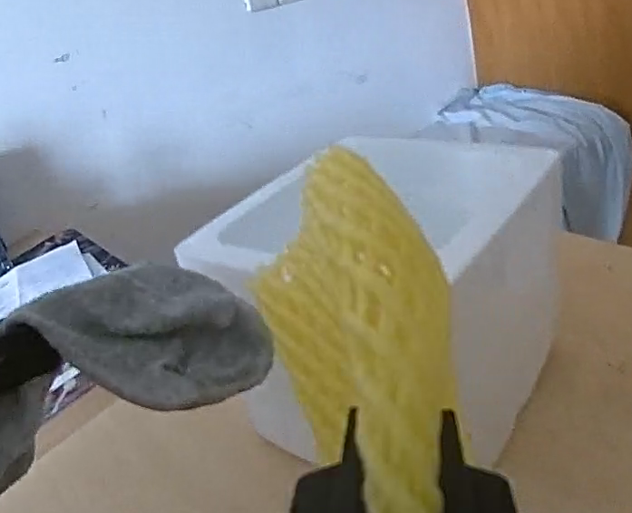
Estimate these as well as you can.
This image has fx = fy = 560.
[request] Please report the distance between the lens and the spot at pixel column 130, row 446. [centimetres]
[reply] It's about 40.6 centimetres away.
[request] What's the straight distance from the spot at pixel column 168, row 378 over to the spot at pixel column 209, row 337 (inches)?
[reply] About 0.8 inches.
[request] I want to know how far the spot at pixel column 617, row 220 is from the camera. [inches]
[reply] It's roughly 56.2 inches from the lens.
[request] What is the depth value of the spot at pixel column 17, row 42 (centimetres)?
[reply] 84.8 centimetres, roughly.
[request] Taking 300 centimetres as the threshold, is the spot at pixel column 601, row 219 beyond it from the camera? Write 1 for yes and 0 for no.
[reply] 0
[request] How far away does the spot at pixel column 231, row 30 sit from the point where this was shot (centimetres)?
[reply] 113.7 centimetres or so.
